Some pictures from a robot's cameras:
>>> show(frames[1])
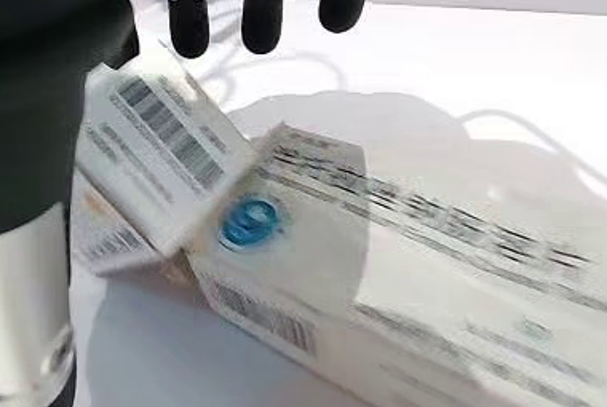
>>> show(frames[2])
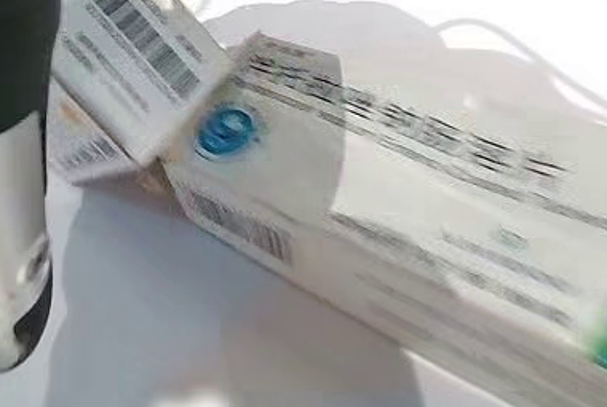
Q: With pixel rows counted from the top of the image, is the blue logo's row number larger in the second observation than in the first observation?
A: No.
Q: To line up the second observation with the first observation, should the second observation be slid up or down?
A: Down.
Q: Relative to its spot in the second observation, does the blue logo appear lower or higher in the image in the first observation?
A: Lower.
